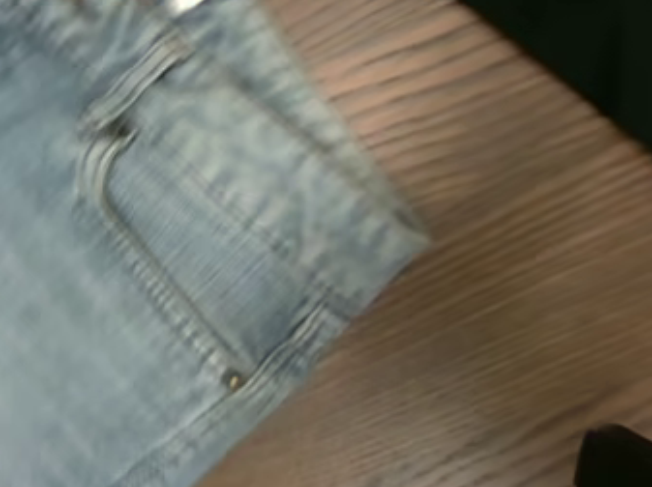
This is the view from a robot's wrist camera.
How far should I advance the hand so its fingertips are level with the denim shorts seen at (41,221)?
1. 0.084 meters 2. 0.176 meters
2

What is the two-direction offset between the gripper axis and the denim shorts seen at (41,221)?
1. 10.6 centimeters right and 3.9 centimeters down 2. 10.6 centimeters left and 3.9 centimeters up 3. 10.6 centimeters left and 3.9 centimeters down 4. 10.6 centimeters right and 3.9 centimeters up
3

